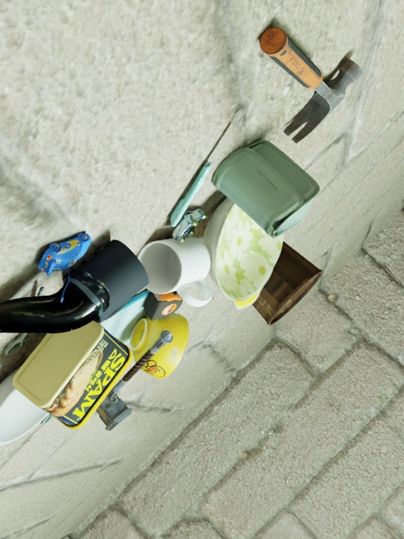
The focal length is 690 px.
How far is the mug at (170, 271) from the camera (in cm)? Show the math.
Edge pixels: (138, 259), (210, 259)
Real span across the view ≈ 10.3 cm
Apparent span = 210 − 138 = 72 px
Depth = focal length × real span ÷ apparent span = 690 × 10.3 ÷ 72 = 98.7 cm
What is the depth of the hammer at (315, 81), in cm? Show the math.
Edge pixels: (259, 37), (338, 104)
Real span across the view ≈ 13.2 cm
Apparent span = √((338 − 259)² + (104 − 37)²) = 104 px
Depth = focal length × real span ÷ apparent span = 690 × 13.2 ÷ 104 = 87.6 cm
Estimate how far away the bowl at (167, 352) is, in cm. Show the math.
Edge pixels: (160, 319), (160, 379)
Real span across the view ≈ 10.3 cm
Apparent span = 379 − 319 = 60 px
Depth = focal length × real span ÷ apparent span = 690 × 10.3 ÷ 60 = 118.5 cm
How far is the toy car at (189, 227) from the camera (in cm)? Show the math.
Edge pixels: (201, 208), (174, 239)
Real span across the view ≈ 5.8 cm
Apparent span = √((201 − 174)² + (239 − 208)²) = 41 px
Depth = focal length × real span ÷ apparent span = 690 × 5.8 ÷ 41 = 97.6 cm
